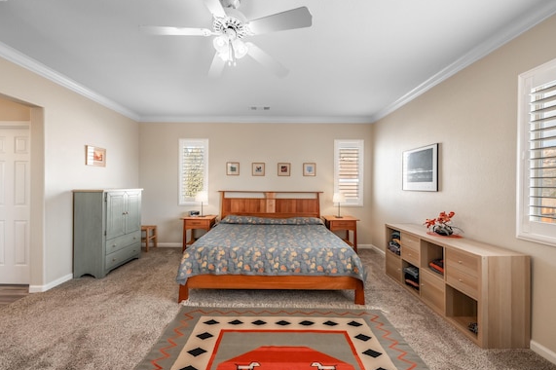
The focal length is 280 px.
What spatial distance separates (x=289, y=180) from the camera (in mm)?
5919

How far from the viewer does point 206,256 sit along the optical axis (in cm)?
324

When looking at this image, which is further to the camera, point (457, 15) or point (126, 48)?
point (126, 48)

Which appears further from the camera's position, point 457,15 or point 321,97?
point 321,97

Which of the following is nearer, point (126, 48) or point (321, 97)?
point (126, 48)

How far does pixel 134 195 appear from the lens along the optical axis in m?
4.93

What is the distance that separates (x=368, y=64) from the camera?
11.0 feet

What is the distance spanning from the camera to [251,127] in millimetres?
5900

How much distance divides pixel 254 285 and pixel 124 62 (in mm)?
3093

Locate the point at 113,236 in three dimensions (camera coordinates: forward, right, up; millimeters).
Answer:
(4234, -2573, -798)

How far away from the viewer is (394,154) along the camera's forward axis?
4947 millimetres

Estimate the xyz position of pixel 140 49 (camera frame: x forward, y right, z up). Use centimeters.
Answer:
(294, -149, 147)

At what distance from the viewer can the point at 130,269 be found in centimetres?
438

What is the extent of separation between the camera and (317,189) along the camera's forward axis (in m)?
5.91

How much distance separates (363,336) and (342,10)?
9.35 feet

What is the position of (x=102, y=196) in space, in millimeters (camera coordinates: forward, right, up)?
(3999, -2591, -165)

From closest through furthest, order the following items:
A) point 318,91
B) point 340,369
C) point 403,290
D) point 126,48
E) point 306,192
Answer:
point 340,369
point 126,48
point 403,290
point 318,91
point 306,192

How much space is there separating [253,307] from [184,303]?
2.65 feet

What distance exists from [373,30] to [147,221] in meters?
5.41

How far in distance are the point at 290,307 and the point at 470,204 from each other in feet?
7.52

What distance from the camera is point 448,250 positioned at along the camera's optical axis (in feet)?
9.29

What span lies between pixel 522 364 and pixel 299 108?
441 cm

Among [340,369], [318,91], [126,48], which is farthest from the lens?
[318,91]
